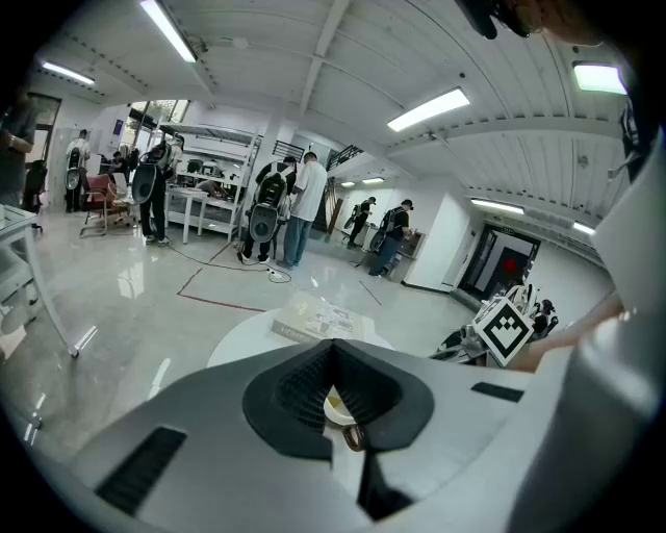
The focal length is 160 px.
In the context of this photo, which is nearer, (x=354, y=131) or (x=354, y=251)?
(x=354, y=131)

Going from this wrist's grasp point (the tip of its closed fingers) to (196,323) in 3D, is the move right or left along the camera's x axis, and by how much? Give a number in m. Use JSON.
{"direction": "left", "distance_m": 1.025}

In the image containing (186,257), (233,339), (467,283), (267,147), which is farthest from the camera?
(467,283)

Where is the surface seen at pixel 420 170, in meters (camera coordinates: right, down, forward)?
(2.278, -2.369, 3.286)

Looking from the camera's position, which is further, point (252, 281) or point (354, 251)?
point (354, 251)

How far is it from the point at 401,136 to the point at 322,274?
3.082m

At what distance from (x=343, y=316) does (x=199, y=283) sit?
63.13 inches

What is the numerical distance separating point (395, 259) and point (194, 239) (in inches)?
160.82

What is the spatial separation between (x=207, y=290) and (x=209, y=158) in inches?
110.95

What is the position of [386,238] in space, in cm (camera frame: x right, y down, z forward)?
(119.0, -53.3, 320.0)

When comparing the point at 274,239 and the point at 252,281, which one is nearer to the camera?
the point at 252,281

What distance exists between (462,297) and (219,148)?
463.97 inches

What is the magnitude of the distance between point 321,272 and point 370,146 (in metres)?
3.021

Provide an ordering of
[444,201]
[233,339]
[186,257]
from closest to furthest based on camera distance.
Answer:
[233,339] < [186,257] < [444,201]

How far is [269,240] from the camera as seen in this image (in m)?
2.070

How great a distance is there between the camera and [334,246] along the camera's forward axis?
3828 mm

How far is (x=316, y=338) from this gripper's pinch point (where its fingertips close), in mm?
272

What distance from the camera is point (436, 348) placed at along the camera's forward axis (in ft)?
5.419

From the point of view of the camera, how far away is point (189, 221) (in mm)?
2317

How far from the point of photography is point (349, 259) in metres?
4.035

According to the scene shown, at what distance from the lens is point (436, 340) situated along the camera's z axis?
1794 millimetres

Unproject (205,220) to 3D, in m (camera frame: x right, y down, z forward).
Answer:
(-2.536, -0.889, 2.625)

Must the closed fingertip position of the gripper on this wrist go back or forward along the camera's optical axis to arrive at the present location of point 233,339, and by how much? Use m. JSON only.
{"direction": "forward", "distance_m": 0.185}

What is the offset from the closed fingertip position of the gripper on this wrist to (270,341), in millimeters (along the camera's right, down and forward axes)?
(-149, 129, 220)

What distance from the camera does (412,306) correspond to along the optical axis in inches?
103.12

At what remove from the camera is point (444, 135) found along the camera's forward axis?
65.52 inches

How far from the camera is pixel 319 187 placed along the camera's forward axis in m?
2.021
